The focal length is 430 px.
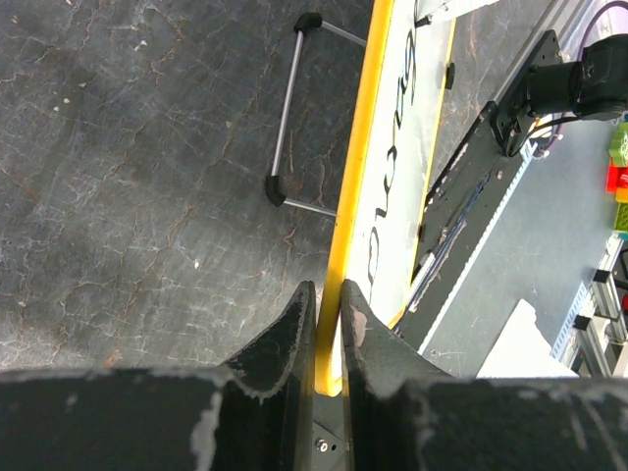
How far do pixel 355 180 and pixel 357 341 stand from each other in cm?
6.7

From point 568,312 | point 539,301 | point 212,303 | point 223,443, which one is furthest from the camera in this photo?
point 568,312

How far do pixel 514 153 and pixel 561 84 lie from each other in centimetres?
9.8

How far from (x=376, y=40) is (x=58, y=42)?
202 mm

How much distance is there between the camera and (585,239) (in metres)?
0.773

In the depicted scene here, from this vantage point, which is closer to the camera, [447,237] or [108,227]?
[108,227]

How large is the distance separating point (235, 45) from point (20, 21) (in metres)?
0.129

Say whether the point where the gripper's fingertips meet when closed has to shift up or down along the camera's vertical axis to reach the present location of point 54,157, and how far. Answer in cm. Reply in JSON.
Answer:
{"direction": "up", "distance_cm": 6.5}

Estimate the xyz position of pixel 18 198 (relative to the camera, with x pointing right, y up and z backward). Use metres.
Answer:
(-0.168, 0.021, -0.247)

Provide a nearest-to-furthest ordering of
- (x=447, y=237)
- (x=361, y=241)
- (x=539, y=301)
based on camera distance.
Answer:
(x=361, y=241) → (x=447, y=237) → (x=539, y=301)

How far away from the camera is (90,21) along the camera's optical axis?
25.6cm

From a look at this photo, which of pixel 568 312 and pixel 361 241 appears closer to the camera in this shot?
pixel 361 241

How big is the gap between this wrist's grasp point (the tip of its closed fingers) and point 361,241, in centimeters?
2.1

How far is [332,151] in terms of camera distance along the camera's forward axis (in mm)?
380

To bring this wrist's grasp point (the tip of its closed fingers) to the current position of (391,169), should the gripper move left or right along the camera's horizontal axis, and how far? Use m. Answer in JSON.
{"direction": "right", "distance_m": 0.028}

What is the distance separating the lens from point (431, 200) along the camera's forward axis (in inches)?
18.72

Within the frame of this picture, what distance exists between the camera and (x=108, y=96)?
0.876ft

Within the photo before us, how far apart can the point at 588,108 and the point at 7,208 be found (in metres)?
0.579

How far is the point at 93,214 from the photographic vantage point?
271 mm

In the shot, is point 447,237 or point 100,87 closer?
point 100,87

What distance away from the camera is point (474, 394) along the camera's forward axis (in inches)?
1.30

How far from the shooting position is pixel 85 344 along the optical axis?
0.278m

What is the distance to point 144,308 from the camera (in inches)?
11.73

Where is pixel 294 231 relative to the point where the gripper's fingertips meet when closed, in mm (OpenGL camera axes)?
(-21, 23, -217)

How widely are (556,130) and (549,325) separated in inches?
13.06

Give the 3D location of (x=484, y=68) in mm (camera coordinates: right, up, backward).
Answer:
(208, 204, -507)

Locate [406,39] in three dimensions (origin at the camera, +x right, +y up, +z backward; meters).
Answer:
(0.039, 0.081, -0.174)
